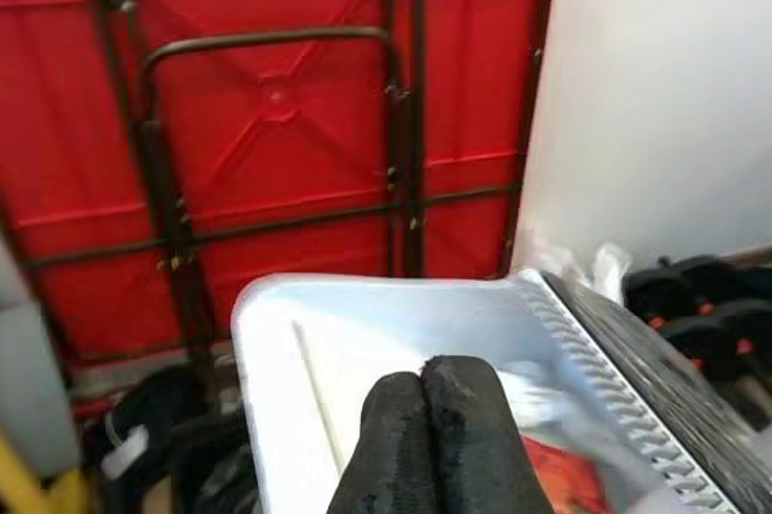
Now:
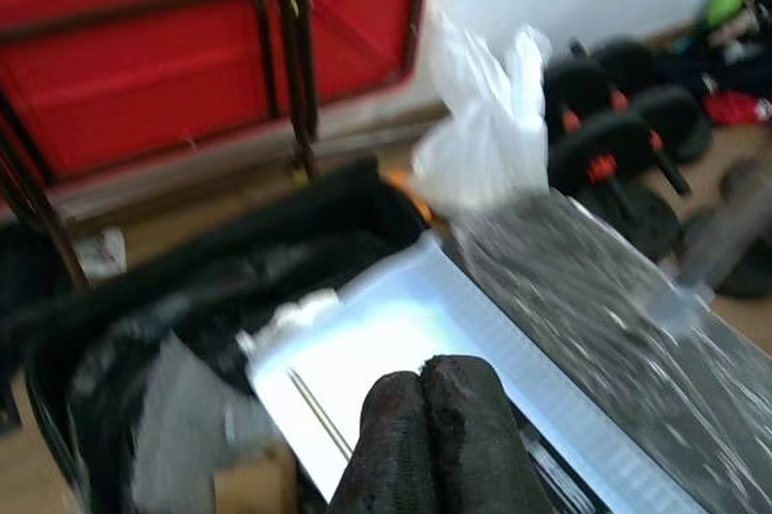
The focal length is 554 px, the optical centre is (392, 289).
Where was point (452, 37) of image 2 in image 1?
[543, 250]
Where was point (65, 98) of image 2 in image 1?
[241, 277]
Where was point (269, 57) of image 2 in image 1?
[391, 257]
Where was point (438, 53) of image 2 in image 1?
[531, 261]
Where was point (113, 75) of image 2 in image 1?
[277, 263]
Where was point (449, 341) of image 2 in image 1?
hidden
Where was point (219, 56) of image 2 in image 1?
[354, 254]
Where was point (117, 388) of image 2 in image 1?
[233, 497]
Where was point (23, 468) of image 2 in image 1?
out of view
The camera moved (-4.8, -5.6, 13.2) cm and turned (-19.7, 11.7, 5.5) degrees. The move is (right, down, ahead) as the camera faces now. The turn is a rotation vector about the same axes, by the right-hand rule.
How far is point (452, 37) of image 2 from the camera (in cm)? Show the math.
Same point in image 1: (543, 250)
Lens distortion: small
Without the rotation = (543, 250) rotated by (19.7, -11.7, -5.5) degrees = (419, 40)
Shift in x = 419 − 452 = -33 px
Pixels from centre = 419 − 392 = 27 px
Depth = (focal length × move right − pixels from centre × move ahead) ÷ shift = (554 × (-4.8) − 27 × 13.2) ÷ (-33) = (-2659.2 − 356.4) ÷ (-33) = -3015.6 ÷ (-33) = 91.4 cm
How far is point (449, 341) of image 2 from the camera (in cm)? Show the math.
Same point in image 1: hidden, so can't triangulate
Depth by eye ≈ 32.0 cm
